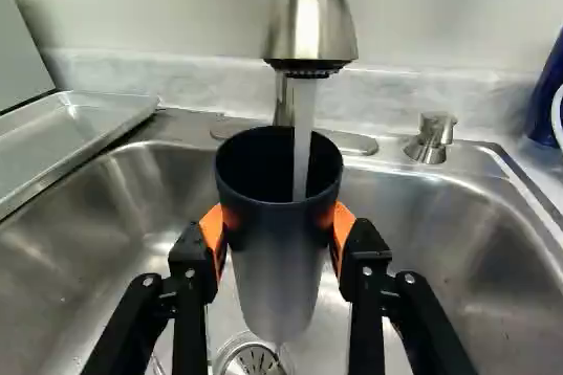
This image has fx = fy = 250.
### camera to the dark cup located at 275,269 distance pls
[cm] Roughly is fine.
14 cm.

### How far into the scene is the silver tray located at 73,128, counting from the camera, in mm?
434 mm.

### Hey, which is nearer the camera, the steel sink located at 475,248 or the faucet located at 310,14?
The faucet.

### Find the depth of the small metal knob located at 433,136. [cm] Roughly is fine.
32 cm.

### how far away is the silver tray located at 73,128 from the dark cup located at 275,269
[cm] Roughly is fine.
48 cm.

